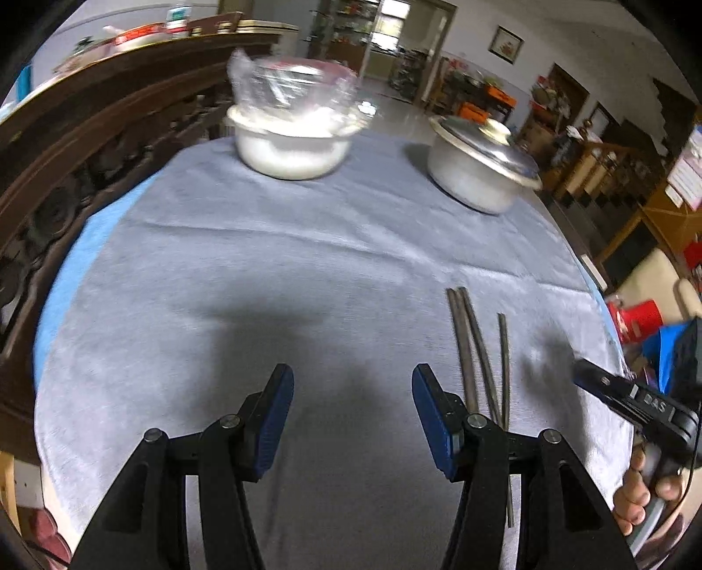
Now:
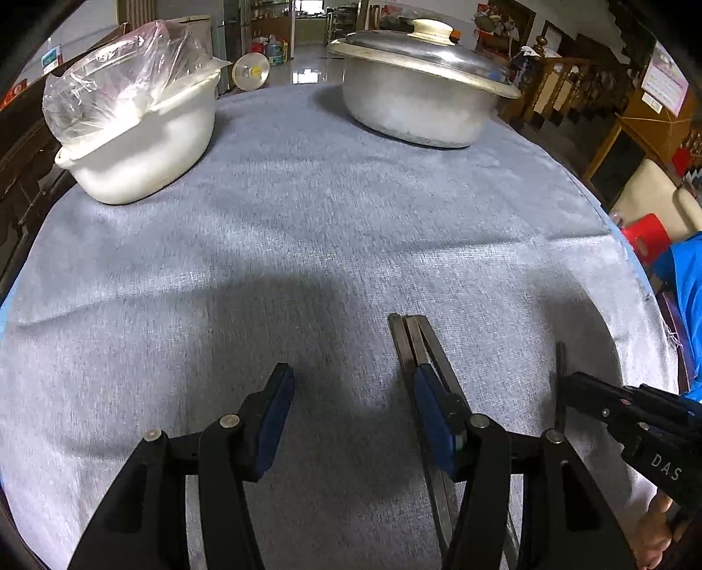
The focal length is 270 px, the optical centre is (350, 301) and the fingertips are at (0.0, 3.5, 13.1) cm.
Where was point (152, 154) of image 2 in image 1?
[317, 157]
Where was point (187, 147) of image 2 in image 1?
[334, 161]
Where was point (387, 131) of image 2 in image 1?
[452, 193]
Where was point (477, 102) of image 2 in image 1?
[511, 188]
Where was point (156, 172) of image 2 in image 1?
[313, 170]
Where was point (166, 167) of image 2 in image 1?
[319, 169]
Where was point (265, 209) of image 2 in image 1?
[384, 219]
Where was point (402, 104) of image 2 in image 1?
[467, 179]
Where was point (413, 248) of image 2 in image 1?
[460, 262]
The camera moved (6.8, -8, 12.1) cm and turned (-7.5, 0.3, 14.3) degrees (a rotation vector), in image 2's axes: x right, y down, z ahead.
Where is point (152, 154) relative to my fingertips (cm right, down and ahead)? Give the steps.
Match in image 1: (317, 157)
Lens distortion: too large to triangulate
Estimated depth ≈ 14.5 cm
Right of the camera ≈ -15.6 cm
Down from the camera ≈ -11.5 cm
Offset = (right, down, depth) - fingertips = (-15.6, -11.5, 14.5) - (0.0, 3.5, 13.1) = (-15.6, -15.0, 1.4) cm
Is that point where the fingertips would close? no
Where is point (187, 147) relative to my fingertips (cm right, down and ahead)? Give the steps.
Match in image 1: (334, 161)
Lens distortion: too large to triangulate
Estimated depth ≈ 17.4 cm
Right of the camera ≈ -14.1 cm
Down from the camera ≈ -13.3 cm
Offset = (right, down, depth) - fingertips = (-14.1, -13.3, 17.4) - (0.0, 3.5, 13.1) = (-14.1, -16.8, 4.3) cm
Is that point where the fingertips would close? no
